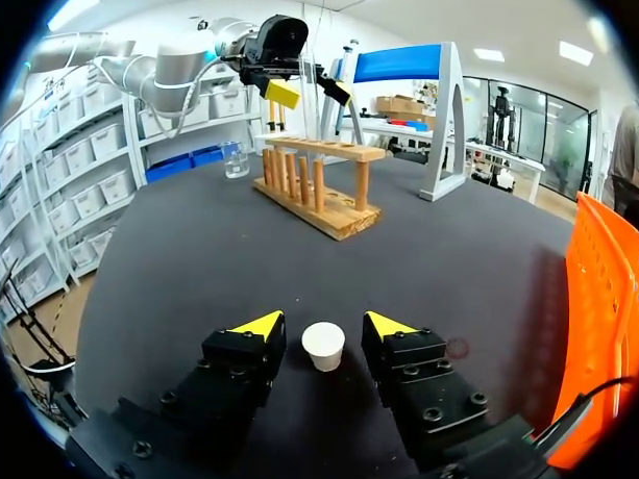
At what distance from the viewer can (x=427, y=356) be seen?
64 mm

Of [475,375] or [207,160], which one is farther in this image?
[207,160]

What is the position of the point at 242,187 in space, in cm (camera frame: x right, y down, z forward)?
(-14.8, -9.8, 39.6)

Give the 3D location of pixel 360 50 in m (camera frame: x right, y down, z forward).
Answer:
(0.593, -2.859, 2.365)

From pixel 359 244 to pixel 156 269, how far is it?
0.223 meters

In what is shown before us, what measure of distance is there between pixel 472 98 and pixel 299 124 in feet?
15.479

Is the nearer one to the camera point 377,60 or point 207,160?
point 377,60

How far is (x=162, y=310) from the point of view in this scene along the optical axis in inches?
5.77

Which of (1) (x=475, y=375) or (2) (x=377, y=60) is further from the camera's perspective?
(2) (x=377, y=60)

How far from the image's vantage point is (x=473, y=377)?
0.087m

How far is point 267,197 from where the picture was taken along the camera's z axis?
0.341 meters

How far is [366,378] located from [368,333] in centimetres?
3.3

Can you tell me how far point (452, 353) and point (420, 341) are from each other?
68 mm

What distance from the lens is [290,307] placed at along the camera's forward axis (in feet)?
0.503

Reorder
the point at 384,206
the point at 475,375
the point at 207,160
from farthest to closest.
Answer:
the point at 207,160, the point at 384,206, the point at 475,375

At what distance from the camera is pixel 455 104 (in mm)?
275

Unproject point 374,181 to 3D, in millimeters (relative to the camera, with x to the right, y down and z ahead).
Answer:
(100, -105, 381)

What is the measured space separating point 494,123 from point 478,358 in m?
3.319

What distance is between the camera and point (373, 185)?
36.1 centimetres

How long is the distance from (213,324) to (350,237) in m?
0.154

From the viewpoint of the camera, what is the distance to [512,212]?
0.255m

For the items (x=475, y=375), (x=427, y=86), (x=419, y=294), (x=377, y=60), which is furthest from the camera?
(x=427, y=86)

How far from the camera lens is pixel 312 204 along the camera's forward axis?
0.883 ft
